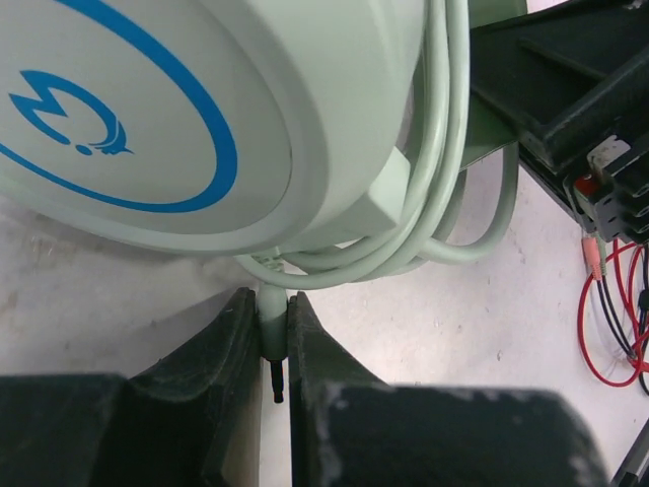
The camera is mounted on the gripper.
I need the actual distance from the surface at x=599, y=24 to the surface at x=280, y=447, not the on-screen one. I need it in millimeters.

171 mm

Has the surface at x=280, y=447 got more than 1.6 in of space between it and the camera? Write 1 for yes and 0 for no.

1

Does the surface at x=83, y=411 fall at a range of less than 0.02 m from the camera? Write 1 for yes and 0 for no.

0

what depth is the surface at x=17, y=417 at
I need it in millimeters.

31 mm

